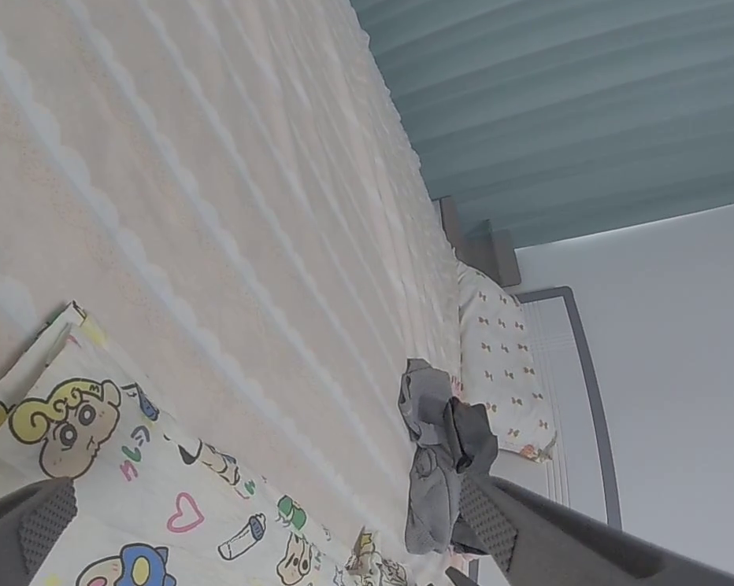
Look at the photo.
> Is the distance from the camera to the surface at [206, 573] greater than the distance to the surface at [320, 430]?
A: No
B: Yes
A
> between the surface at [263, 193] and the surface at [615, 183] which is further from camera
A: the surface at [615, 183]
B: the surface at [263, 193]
A
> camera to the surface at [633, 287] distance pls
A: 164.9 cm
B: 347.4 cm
A
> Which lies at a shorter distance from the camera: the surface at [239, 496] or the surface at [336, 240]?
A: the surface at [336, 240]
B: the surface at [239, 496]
B
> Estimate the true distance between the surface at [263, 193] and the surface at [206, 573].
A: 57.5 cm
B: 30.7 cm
B
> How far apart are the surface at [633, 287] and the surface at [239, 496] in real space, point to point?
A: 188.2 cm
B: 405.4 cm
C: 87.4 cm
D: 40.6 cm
A
